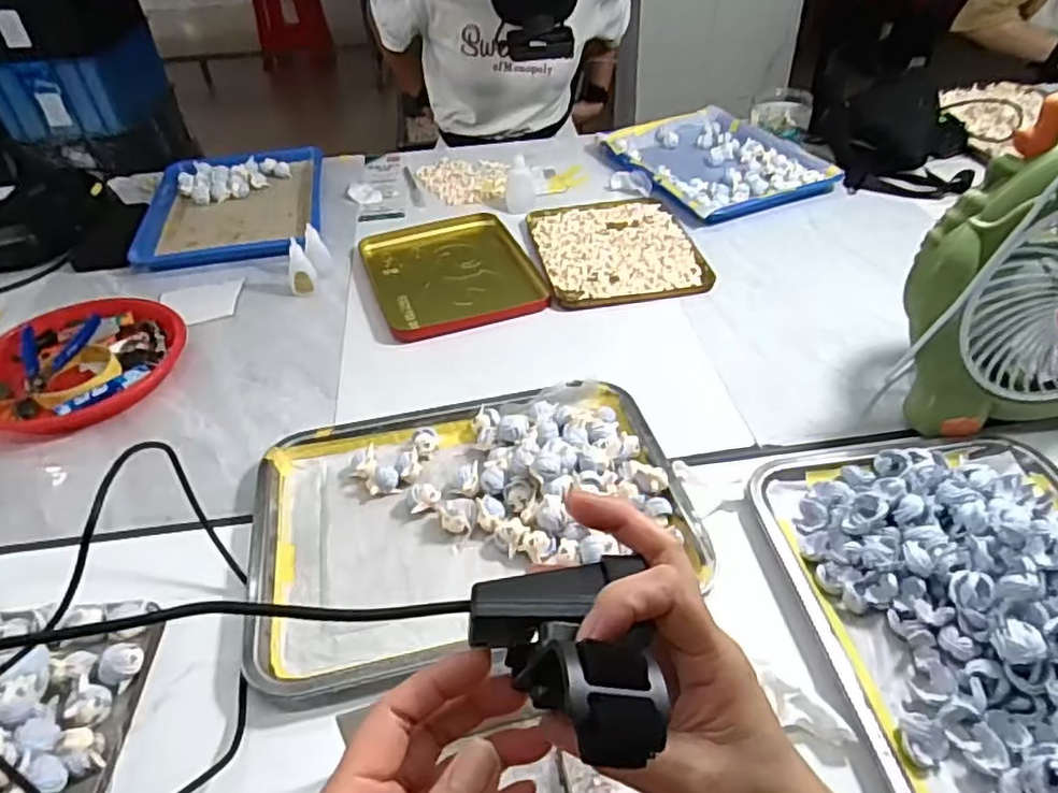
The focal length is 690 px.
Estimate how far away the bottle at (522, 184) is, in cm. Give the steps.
Opposite edges: (520, 154), (520, 214)
True size ≈ 8.7 cm
Size in the image = 214 − 154 = 60 px
Depth = focal length × true size / size in the image = 690 × 8.7 / 60 = 100.0 cm
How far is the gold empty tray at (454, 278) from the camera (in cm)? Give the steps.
Opposite edges: (374, 296), (531, 259)
True size ≈ 21.2 cm
Size in the image = √((531 − 374)² + (296 − 259)²) = 161 px
Depth = focal length × true size / size in the image = 690 × 21.2 / 161 = 90.9 cm
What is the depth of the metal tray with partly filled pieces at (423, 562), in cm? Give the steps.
Opposite edges: (240, 654), (709, 538)
True size ≈ 39.7 cm
Size in the image = √((709 − 240)² + (654 − 538)²) = 483 px
Depth = focal length × true size / size in the image = 690 × 39.7 / 483 = 56.7 cm
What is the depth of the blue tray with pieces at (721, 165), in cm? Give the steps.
Opposite edges: (601, 143), (841, 178)
True size ≈ 37.9 cm
Size in the image = √((841 − 601)² + (178 − 143)²) = 243 px
Depth = focal length × true size / size in the image = 690 × 37.9 / 243 = 107.6 cm
